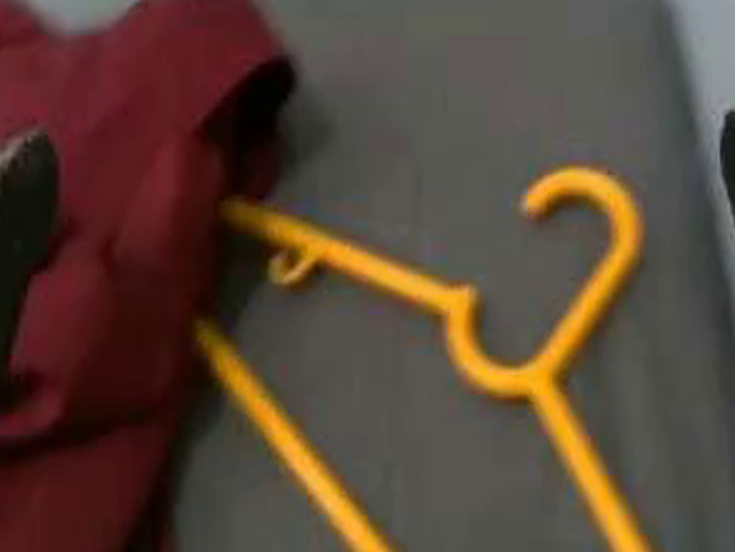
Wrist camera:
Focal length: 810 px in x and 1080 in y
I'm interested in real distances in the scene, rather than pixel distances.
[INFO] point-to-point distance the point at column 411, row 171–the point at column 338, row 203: 49 mm.
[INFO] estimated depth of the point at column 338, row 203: 512 mm.
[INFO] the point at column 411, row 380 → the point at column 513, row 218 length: 108 mm.
